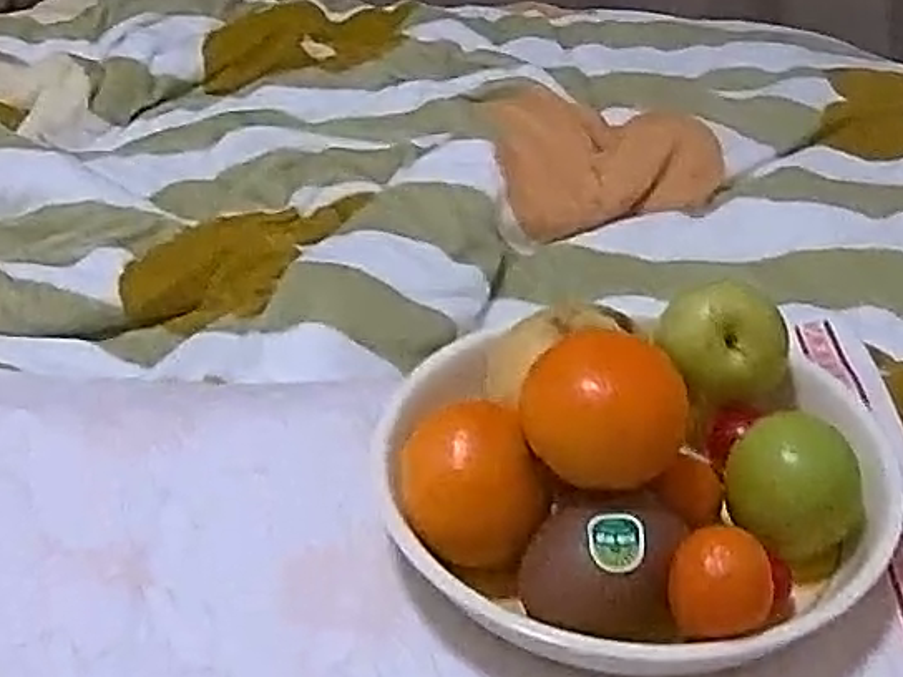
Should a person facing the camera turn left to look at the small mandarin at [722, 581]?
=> yes
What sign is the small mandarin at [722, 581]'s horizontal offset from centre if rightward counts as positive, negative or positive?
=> positive
